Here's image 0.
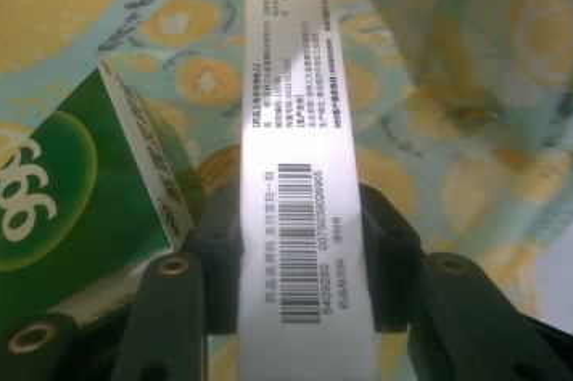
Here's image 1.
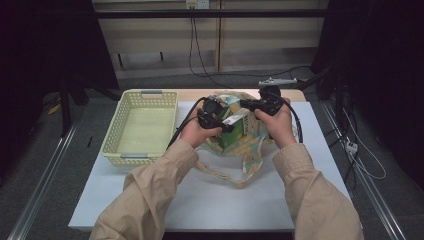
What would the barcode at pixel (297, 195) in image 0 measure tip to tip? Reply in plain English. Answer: The longest side of the barcode at pixel (297, 195) in image 0 is approximately 0.036 m.
